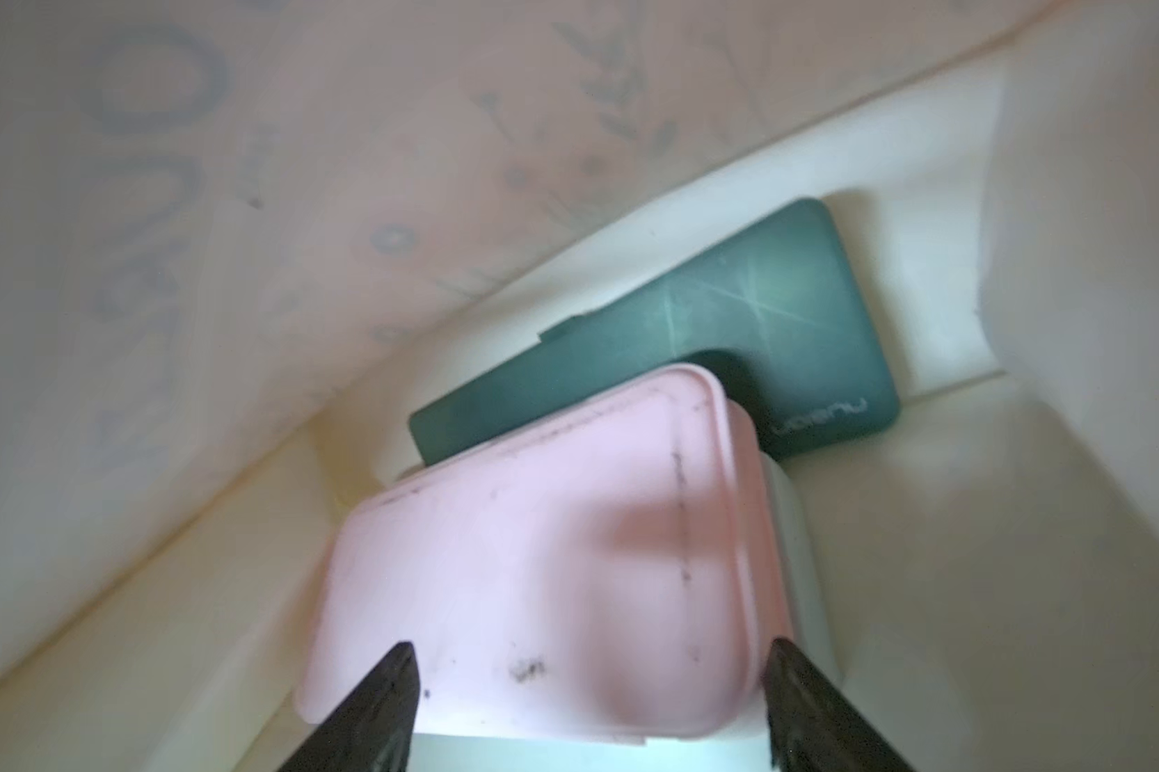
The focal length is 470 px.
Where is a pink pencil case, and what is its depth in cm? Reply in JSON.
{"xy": [540, 563], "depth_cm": 13.1}
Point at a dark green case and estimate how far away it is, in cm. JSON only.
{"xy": [718, 326], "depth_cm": 15.8}
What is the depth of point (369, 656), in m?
0.168
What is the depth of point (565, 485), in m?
0.135
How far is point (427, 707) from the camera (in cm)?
14.2
